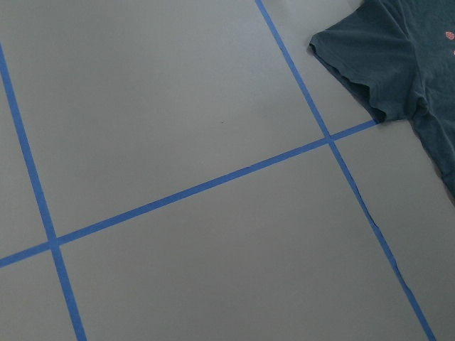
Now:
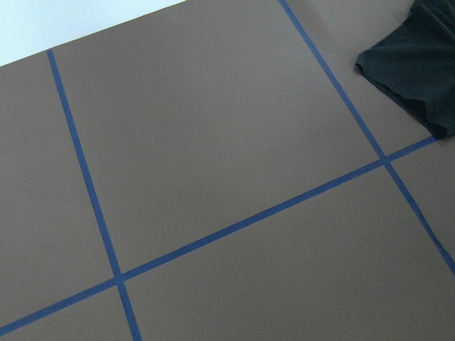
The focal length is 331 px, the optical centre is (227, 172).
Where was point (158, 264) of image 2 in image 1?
[98, 229]
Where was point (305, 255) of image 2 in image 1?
[249, 224]
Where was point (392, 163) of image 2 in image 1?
[335, 142]
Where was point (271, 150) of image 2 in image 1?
[222, 121]
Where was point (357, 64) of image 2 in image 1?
[311, 44]
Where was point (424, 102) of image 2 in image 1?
[368, 87]
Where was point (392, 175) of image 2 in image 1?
[334, 153]
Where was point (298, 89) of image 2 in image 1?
[253, 62]
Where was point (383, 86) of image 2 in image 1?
[333, 68]
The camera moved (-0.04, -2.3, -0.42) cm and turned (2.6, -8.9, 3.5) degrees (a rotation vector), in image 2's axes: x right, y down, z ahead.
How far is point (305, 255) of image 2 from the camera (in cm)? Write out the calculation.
Match in image 1: (249, 224)
Lens distortion: small
Corrected for the turn = (249, 224) rotated by (-2.6, 8.9, -3.5) degrees = (306, 238)
Disparity in y = 238 - 255 = -17 px
Pixels from centre = 238 - 172 = 66 px
Depth = (focal length * move down - pixels from centre * move ahead) / disparity = (331 * (-2.3) - 66 * (-0.42)) / (-17) = (-761.3 - (-27.72)) / (-17) = -733.58 / (-17) = 43.2 cm
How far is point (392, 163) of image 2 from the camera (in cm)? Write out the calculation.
Match in image 1: (335, 142)
Lens distortion: small
Corrected for the turn = (335, 142) rotated by (-2.6, 8.9, -3.5) degrees = (393, 147)
Disparity in y = 147 - 163 = -16 px
Pixels from centre = 147 - 172 = -25 px
Depth = (focal length * move down - pixels from centre * move ahead) / disparity = (331 * (-2.3) - (-25) * (-0.42)) / (-16) = (-761.3 - 10.5) / (-16) = -771.8 / (-16) = 48.2 cm
